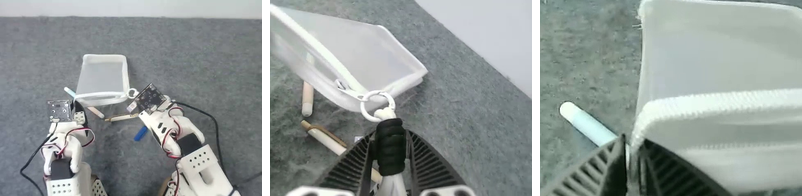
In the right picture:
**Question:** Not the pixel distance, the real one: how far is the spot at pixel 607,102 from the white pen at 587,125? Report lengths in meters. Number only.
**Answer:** 0.027

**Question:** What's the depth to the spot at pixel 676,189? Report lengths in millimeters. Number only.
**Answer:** 102

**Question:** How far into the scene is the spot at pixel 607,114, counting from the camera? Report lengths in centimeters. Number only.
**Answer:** 26.3

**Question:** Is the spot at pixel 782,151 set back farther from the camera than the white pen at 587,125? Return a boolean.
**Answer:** false

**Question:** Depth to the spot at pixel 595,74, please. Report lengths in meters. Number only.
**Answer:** 0.286

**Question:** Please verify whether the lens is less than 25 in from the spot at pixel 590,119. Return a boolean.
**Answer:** true

